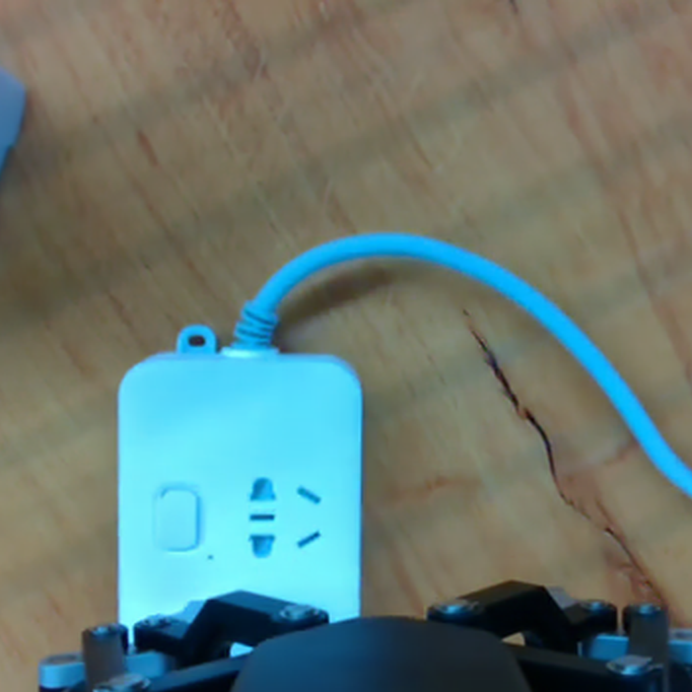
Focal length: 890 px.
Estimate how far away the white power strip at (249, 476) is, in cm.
27.2
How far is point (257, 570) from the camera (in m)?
0.28
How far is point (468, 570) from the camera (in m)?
0.31
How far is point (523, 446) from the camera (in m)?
0.31
